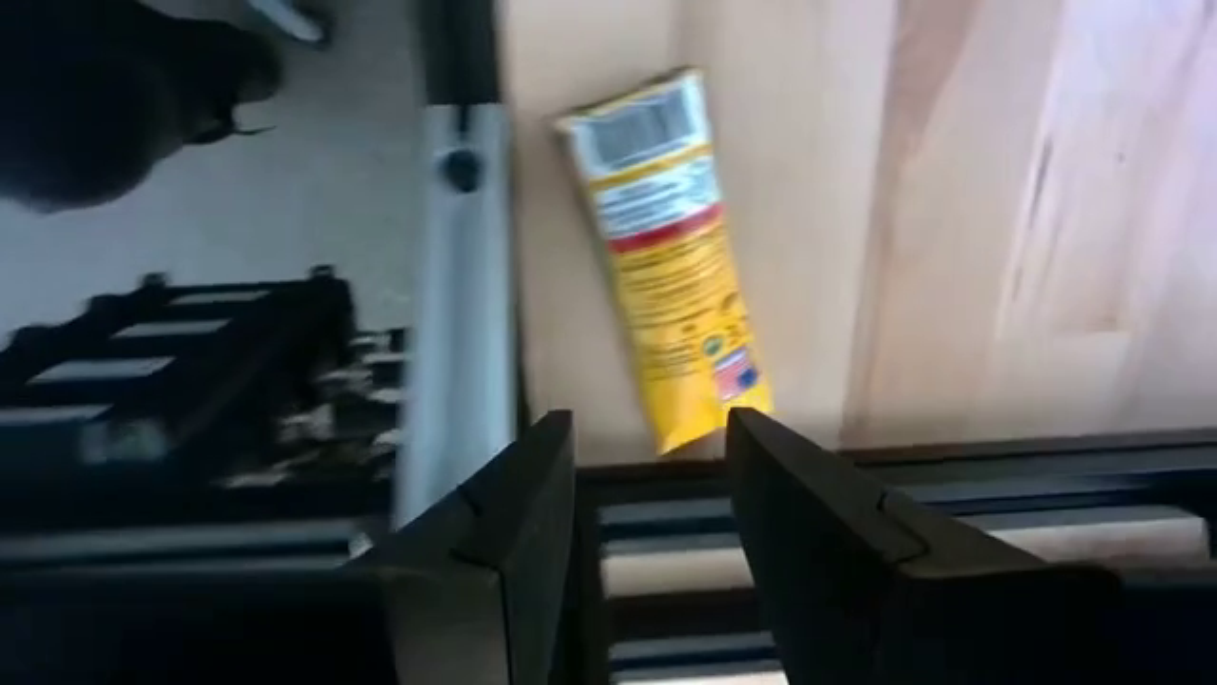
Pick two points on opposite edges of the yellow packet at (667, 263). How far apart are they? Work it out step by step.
Real size ≈ 3.3 cm
Edge pixels: (608, 282), (728, 244)
Size in pixels = √((728 − 608)² + (282 − 244)²) = 126 px
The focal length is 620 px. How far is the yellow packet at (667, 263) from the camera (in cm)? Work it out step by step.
Depth = focal length × real size / size in pixels = 620 × 3.3 / 126 = 16.2 cm
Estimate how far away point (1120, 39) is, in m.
0.158
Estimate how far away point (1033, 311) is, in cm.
18.8
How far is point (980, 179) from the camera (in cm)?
17.0
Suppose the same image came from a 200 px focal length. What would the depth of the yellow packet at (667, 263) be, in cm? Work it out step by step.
Depth = focal length × real size / size in pixels = 200 × 3.3 / 126 = 5.2 cm
